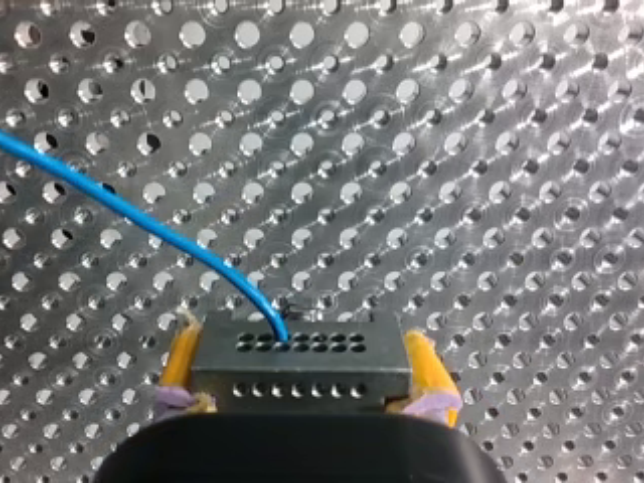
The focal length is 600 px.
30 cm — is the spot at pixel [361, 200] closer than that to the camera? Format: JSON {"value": true}
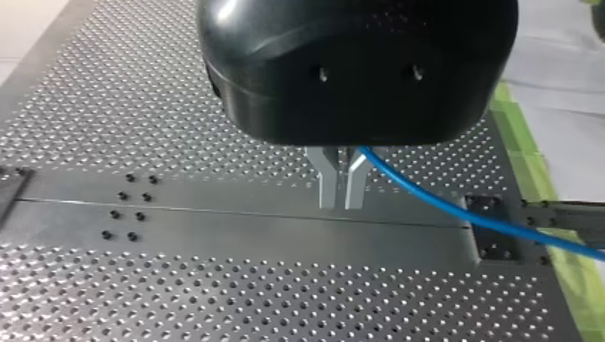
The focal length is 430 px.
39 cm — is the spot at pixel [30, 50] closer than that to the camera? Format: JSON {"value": false}
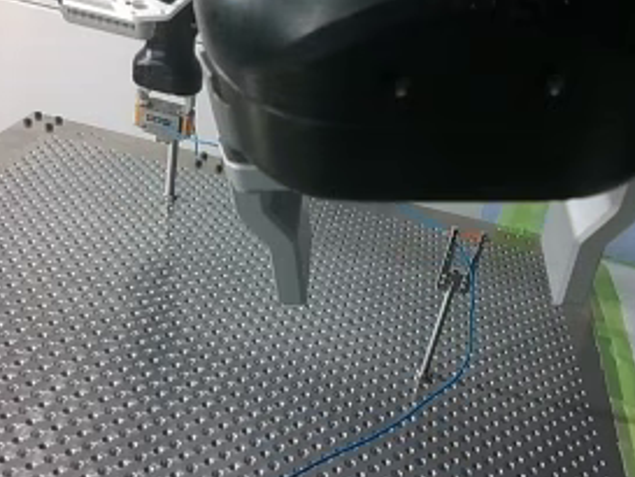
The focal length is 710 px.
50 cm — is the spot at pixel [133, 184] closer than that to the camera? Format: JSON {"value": false}
